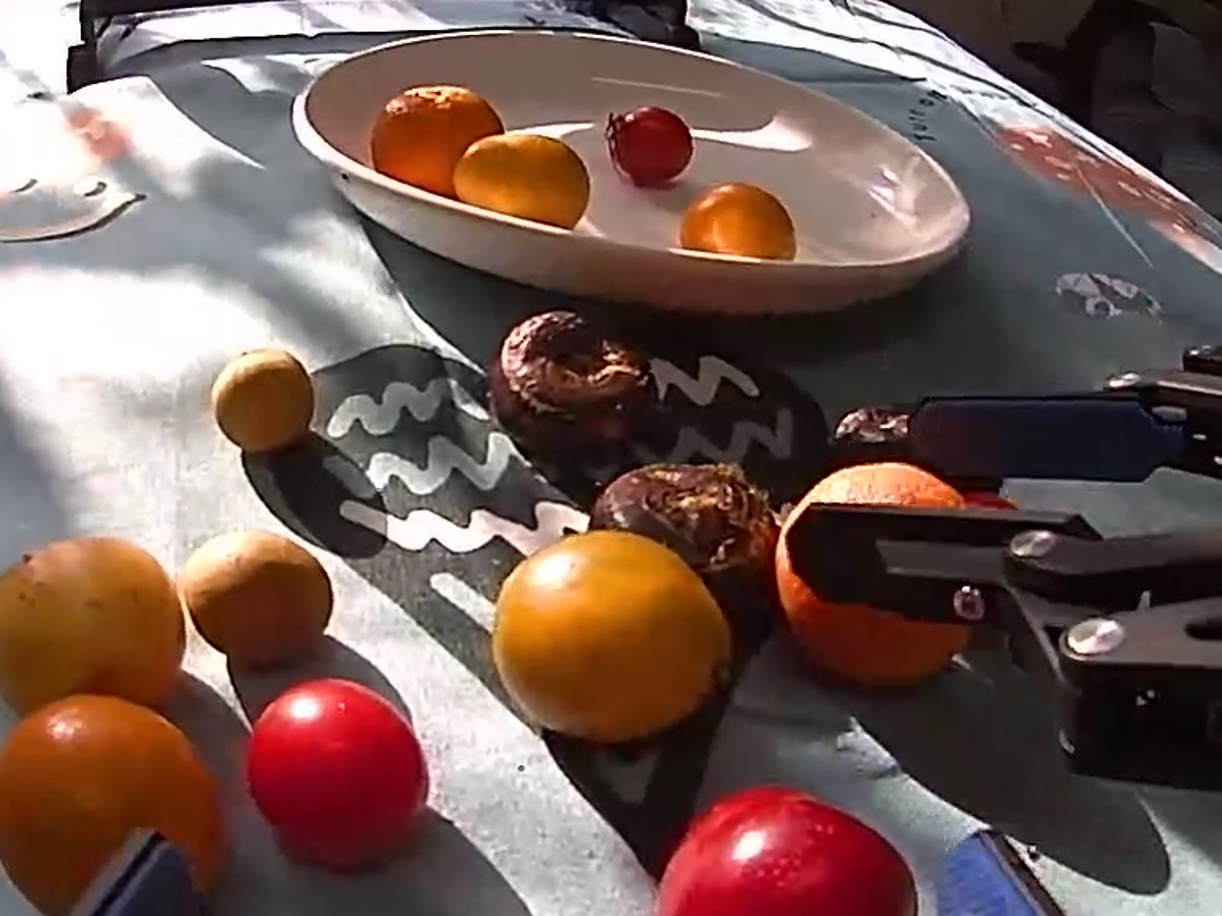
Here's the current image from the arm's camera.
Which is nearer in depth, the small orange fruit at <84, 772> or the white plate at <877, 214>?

The small orange fruit.

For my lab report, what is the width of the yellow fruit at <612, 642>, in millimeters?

39 mm.

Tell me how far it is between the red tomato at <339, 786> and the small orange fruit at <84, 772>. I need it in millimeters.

40 mm.

